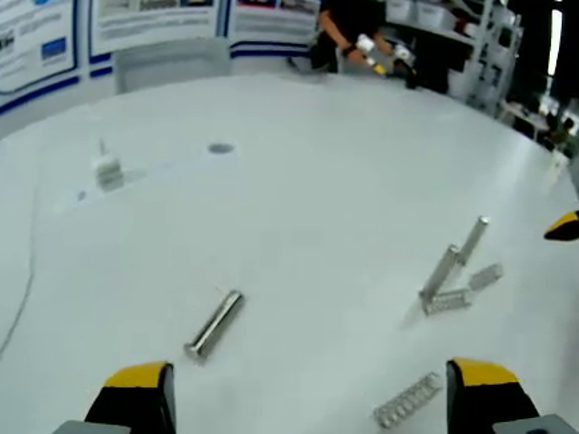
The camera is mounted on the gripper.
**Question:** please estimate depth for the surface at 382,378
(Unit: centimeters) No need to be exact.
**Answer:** approx. 16 cm

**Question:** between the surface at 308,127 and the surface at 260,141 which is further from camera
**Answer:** the surface at 308,127

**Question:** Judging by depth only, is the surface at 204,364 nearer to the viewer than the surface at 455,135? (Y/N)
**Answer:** Y

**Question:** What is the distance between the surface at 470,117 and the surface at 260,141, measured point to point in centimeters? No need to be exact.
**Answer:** approx. 107 cm

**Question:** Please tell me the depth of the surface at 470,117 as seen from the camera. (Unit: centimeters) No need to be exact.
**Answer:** approx. 101 cm

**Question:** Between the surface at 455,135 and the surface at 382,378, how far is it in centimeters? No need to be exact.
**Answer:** approx. 75 cm

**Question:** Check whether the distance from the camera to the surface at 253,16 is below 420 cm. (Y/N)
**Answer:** Y

